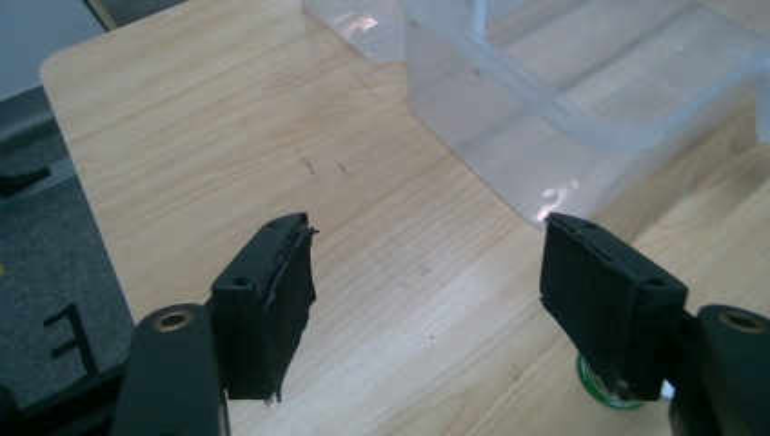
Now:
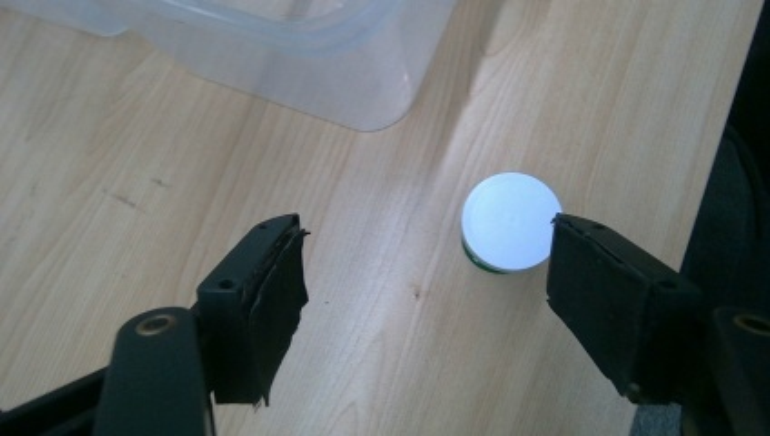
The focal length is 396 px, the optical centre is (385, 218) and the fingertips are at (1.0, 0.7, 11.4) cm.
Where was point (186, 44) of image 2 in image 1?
[429, 87]
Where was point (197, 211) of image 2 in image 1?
[360, 204]
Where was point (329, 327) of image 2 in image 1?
[421, 359]
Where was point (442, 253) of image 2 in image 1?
[554, 355]
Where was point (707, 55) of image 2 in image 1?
out of view
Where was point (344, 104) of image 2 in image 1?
[524, 193]
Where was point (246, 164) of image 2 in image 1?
[420, 193]
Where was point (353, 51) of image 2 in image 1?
[590, 148]
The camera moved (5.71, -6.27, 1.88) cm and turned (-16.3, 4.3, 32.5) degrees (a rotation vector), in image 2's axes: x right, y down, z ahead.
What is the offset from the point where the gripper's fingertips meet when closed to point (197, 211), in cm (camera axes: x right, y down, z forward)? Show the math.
Same point in image 1: (360, 204)
Lens distortion: small
With the camera's turn undone = (360, 204) rotated by (16.3, -4.3, -32.5) degrees = (293, 118)
Disparity in x = 293 − 197 = 96 px
Pixels from centre = 293 − 385 = -92 px
Depth = (focal length × move right − pixels from centre × move ahead) ÷ disparity = (396 × 5.71 − (-92) × 1.88) ÷ 96 = (2261.16 − (-172.96)) ÷ 96 = 2434.12 ÷ 96 = 25.4 cm
Right of the camera = (x − centre x) × depth ÷ focal length = (197 − 385) × 25.4 ÷ 396 = -12.1 cm
Down from the camera = (y − centre y) × depth ÷ focal length = (211 − 218) × 25.4 ÷ 396 = -0.4 cm
From the fingertips = (right, down, depth) − fingertips = (-12.1, -0.4, 25.4) − (1.0, 0.7, 11.4) = (-13.1, -1.1, 14.0) cm
Between the fingers? no
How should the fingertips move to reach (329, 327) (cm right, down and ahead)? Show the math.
Same point in image 1: (421, 359)
Lens distortion: small
With the camera's turn undone = (421, 359) rotated by (16.3, -4.3, -32.5) degrees = (427, 215)
Disparity in y = 215 − 327 = -112 px
Pixels from centre = 215 − 218 = -3 px
Depth = (focal length × move down − pixels from centre × move ahead) ÷ disparity = (396 × (-6.27) − (-3) × 1.88) ÷ (-112) = (-2482.92 − (-5.64)) ÷ (-112) = -2477.28 ÷ (-112) = 22.1 cm
Right of the camera = (x − centre x) × depth ÷ focal length = (329 − 385) × 22.1 ÷ 396 = -3.1 cm
Down from the camera = (y − centre y) × depth ÷ focal length = (327 − 218) × 22.1 ÷ 396 = 6.1 cm
From the fingertips = (right, down, depth) − fingertips = (-3.1, 6.1, 22.1) − (1.0, 0.7, 11.4) = (-4.1, 5.4, 10.7) cm
Between the fingers? no
